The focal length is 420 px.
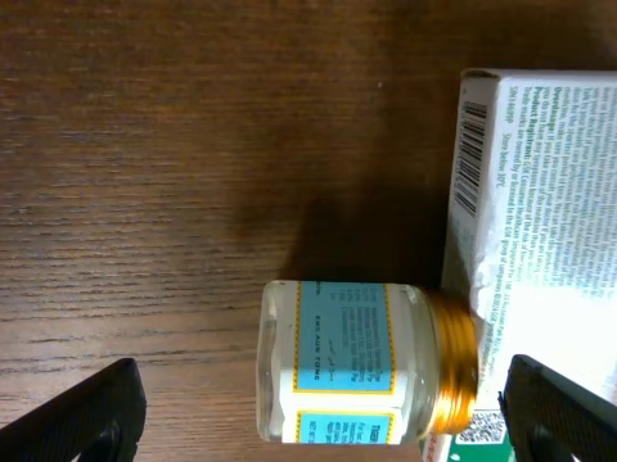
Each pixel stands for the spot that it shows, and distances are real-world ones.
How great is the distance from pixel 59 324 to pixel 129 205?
47 millimetres

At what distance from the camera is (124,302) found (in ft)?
0.427

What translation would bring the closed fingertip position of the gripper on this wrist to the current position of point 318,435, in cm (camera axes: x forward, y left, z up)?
(0.1, 0.1, -1.3)

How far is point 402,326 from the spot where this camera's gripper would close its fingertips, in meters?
0.022

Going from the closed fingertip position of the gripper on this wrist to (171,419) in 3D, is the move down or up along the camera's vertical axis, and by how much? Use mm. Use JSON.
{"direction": "down", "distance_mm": 32}

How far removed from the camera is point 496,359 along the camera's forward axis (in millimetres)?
107

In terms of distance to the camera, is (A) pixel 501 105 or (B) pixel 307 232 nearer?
(A) pixel 501 105

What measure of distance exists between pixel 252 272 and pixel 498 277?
0.226ft

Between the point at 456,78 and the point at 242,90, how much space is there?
0.056 meters

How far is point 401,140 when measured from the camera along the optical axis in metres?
0.114

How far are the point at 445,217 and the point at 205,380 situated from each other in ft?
0.312

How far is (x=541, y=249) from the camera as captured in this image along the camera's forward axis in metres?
0.097

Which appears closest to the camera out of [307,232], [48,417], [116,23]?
[48,417]

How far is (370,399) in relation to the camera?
3.60 inches

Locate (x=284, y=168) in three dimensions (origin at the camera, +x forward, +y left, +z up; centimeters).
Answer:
(11.6, 0.6, 1.7)

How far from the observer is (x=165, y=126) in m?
0.111

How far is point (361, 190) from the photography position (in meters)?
0.119

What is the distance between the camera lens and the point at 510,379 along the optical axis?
9.1 centimetres

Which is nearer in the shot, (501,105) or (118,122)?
(501,105)

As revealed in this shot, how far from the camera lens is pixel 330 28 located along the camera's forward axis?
0.338 feet

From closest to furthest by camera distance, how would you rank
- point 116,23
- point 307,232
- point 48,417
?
point 48,417, point 116,23, point 307,232

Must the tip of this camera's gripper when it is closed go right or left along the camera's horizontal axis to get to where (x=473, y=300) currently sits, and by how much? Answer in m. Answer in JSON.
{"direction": "right", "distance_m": 0.038}

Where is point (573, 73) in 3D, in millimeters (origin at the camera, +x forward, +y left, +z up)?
(89, -58, 35)

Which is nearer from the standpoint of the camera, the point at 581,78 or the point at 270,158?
the point at 581,78

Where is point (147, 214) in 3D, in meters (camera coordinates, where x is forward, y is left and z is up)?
(0.120, 0.045, 0.005)

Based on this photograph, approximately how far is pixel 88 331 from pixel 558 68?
0.157 m

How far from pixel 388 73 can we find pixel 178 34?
5.3 centimetres
